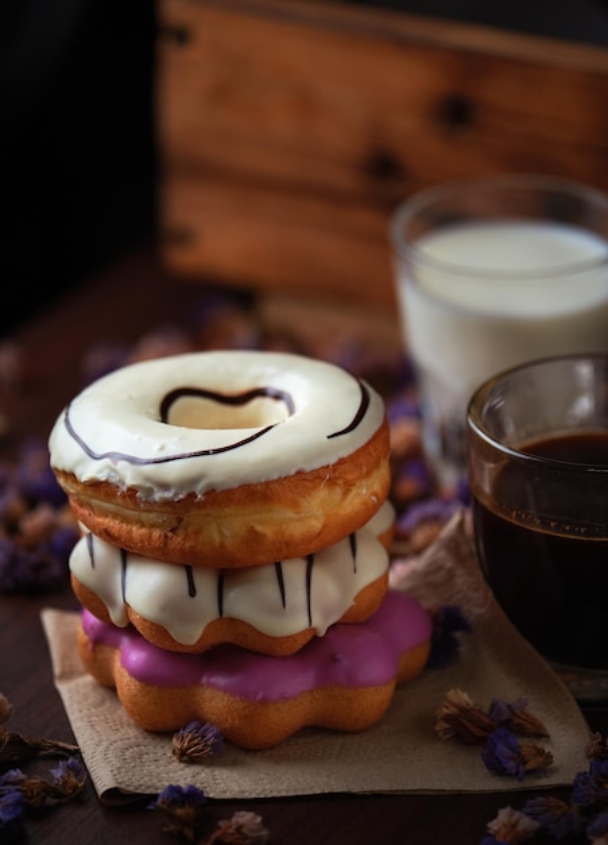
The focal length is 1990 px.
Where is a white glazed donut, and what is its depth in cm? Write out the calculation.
Pixel: (224, 456)
Opposite edges: (51, 459), (386, 454)
Apparent size = √((386 − 51)² + (459 − 454)²) = 335 px
True size ≈ 8.8 cm
Depth = focal length × true size ÷ apparent size = 1990 × 8.8 ÷ 335 = 52.3 cm
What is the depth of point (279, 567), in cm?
52.6
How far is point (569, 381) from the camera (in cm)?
59.7
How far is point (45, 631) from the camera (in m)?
0.60
